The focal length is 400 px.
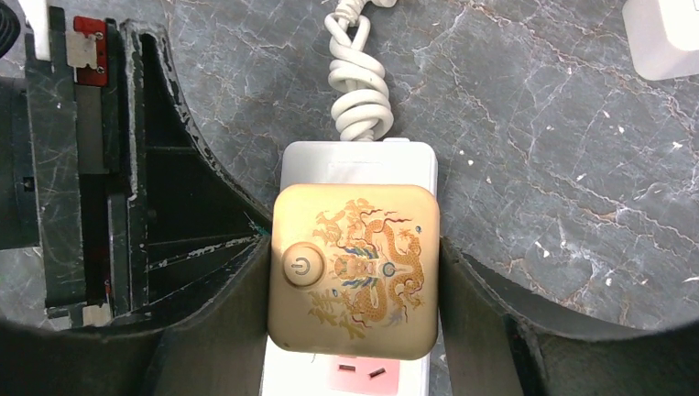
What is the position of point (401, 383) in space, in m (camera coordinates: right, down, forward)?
(0.023, 0.083, 0.175)

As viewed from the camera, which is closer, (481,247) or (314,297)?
(314,297)

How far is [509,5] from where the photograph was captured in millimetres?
222

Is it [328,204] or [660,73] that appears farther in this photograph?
[660,73]

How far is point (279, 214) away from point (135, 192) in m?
0.04

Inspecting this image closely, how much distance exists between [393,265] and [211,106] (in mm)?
183

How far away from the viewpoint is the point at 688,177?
0.620ft

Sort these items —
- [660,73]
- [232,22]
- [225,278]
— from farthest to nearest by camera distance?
1. [232,22]
2. [660,73]
3. [225,278]

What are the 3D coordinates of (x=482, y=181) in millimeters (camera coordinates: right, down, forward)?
(72, -9, 211)

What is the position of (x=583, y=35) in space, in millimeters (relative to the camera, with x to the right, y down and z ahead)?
(127, -88, 210)

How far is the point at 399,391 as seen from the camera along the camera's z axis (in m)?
0.17

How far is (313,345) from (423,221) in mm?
53

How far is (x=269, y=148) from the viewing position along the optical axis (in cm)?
24.2

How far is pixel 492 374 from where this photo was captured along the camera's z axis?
85 millimetres

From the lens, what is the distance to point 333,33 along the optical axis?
0.730ft

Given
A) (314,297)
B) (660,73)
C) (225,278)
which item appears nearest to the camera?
(225,278)

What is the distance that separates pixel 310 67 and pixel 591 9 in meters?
0.16

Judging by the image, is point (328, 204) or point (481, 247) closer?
point (328, 204)

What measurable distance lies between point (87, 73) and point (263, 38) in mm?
152

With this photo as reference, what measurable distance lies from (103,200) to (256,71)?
150 mm

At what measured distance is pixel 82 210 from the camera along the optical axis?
0.12 m

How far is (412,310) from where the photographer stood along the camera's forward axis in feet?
0.40

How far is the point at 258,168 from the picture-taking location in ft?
0.79
